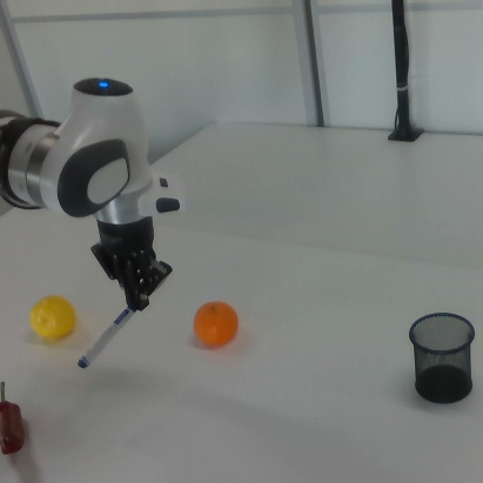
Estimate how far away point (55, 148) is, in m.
0.818
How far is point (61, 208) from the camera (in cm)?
83.7
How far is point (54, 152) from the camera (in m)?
0.815
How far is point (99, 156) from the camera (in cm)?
83.2
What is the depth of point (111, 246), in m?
0.990
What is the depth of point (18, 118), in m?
0.865
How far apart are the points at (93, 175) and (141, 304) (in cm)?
30.5
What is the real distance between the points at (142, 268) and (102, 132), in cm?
24.1
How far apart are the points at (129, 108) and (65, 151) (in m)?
0.103
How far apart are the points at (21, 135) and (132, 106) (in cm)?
13.4
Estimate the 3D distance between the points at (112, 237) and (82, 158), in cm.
18.1
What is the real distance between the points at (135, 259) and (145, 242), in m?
0.036
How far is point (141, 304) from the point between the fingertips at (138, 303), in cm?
1.9
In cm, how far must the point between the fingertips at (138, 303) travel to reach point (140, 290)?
5.0
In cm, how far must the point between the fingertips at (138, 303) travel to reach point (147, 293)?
6.0
